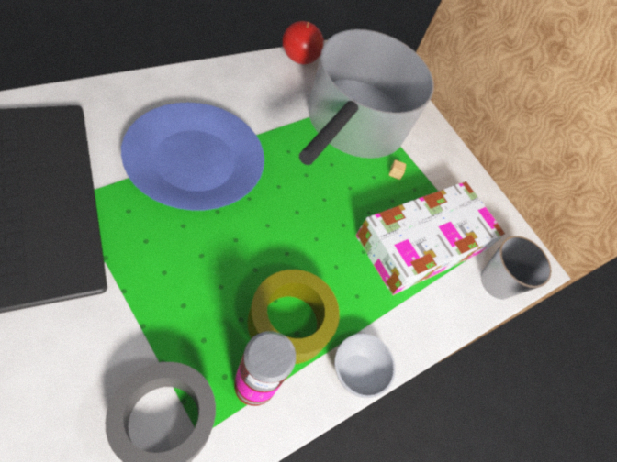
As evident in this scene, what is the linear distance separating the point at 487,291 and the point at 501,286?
0.043 metres

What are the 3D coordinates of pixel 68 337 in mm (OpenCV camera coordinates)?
(-285, 127, 576)

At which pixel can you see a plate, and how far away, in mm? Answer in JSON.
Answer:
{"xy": [192, 156], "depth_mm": 740}

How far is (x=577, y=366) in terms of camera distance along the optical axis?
166.1 cm

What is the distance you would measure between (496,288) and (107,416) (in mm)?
554

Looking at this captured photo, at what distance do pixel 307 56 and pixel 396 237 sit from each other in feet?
1.337

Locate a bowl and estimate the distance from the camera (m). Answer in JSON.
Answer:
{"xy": [364, 366], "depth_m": 0.629}

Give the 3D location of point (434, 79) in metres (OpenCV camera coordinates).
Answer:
(0.319, -0.382, 1.152)

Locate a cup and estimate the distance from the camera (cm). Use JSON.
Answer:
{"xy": [520, 265], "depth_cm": 73.9}

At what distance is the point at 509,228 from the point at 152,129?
2.053 ft

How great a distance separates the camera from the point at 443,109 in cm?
115.8

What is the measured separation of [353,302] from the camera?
2.217ft

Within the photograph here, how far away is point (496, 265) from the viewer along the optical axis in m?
0.691

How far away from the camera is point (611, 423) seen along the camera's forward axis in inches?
61.92

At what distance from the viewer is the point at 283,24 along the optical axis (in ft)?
7.456

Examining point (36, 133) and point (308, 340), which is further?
point (36, 133)

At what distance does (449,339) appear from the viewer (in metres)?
0.680

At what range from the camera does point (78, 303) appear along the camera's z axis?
1.962 ft

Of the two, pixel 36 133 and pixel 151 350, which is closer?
pixel 151 350
